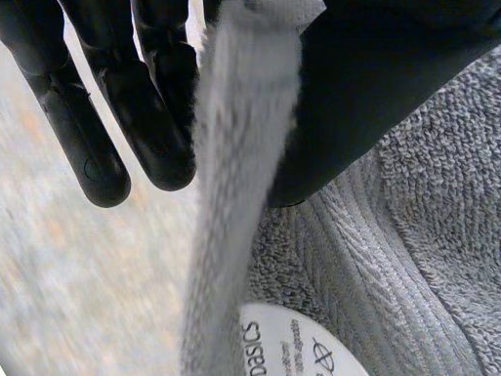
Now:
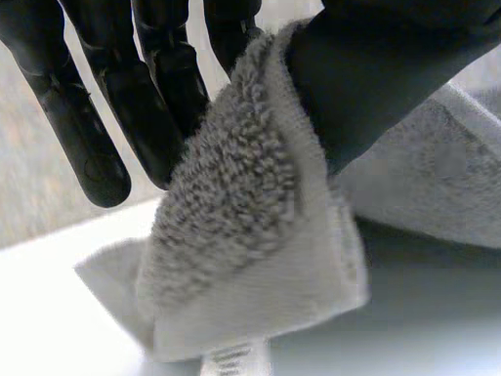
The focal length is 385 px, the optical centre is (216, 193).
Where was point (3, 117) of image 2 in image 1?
[165, 336]
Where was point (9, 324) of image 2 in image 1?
out of view
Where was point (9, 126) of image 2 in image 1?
[170, 342]
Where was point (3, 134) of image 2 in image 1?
[167, 348]
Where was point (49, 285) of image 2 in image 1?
out of view
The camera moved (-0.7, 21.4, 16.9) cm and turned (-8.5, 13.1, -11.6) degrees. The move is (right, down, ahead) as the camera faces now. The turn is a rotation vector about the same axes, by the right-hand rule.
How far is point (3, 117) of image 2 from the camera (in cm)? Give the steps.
Same point in image 1: (165, 336)
Lens distortion: small
With the camera's turn undone = (165, 336) rotated by (8.5, -13.1, 11.6) degrees = (52, 259)
Parallax in y = 259 - 117 = 142 px
Pixels from centre = 259 - 193 = 66 px
Depth = (focal length * move down - pixels from centre * move ahead) / parallax = (385 * 21.4 - 66 * 16.9) / 142 = (8239 - 1115.4) / 142 = 7123.6 / 142 = 50.2 cm
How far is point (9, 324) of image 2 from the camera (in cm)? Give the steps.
Same point in image 1: out of view, so can't triangulate
Depth: about 32.2 cm
